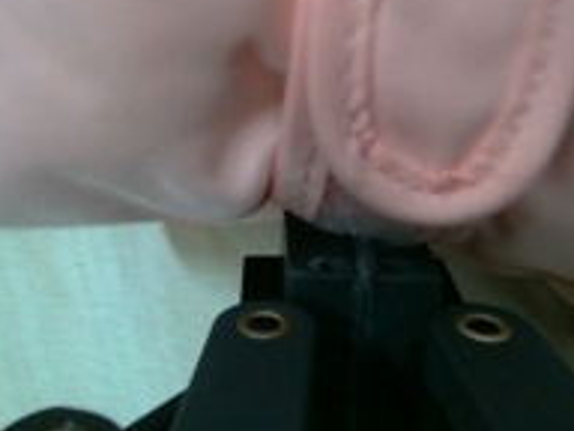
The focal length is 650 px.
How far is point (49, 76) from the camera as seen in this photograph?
2.58 inches

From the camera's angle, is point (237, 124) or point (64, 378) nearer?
point (237, 124)

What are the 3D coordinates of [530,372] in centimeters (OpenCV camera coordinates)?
(2.4, 1.5, 6.6)

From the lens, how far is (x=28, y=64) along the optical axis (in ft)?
0.215

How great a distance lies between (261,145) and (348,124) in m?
0.011

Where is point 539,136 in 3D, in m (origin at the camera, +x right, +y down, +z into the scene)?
(0.026, -0.008, 0.067)

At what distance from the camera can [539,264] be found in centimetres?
8.5

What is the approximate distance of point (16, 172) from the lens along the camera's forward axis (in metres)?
0.071

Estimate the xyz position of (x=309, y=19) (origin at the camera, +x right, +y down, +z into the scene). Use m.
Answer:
(0.002, -0.019, 0.061)

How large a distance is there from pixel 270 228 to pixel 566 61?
7.0cm

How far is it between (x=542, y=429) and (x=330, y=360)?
1.09 inches

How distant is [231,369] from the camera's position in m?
0.065

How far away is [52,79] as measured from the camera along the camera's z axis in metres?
0.066

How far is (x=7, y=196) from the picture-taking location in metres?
0.073

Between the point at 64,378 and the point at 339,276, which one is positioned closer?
the point at 339,276

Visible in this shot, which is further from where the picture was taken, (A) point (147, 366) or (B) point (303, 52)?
(A) point (147, 366)

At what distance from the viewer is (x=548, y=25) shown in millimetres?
63

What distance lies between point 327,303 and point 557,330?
0.054 m

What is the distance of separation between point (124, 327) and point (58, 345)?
15 millimetres

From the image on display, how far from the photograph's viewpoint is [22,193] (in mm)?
73

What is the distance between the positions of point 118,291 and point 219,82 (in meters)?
0.081
